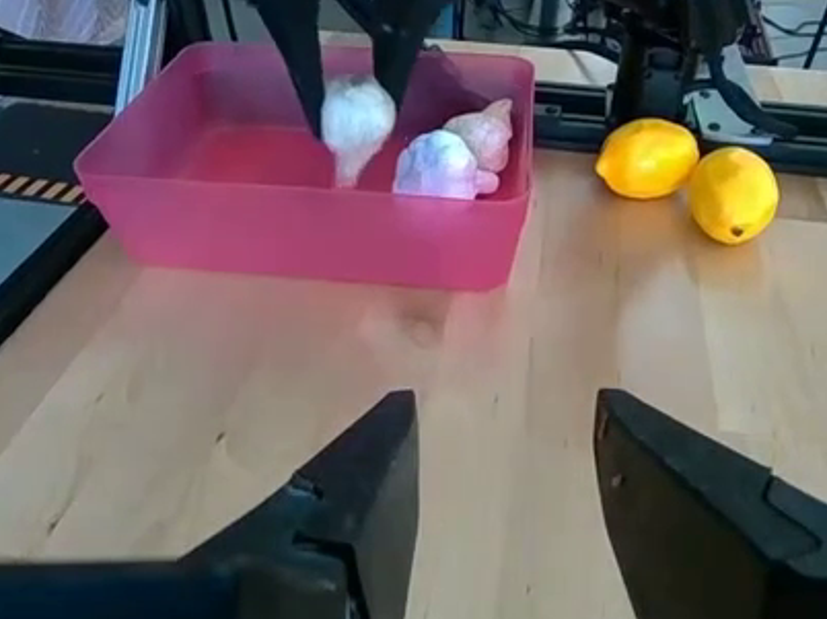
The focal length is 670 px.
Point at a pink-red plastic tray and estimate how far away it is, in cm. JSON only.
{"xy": [227, 210], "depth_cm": 36.6}
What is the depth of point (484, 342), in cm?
36.0
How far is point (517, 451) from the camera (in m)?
0.309
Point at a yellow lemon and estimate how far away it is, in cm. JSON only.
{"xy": [649, 151], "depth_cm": 43.5}
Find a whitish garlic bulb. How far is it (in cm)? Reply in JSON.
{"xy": [354, 107], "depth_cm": 32.1}
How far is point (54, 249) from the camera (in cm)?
41.2
